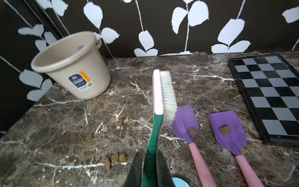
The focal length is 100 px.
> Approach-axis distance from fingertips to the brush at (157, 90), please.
65 millimeters
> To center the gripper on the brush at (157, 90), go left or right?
right
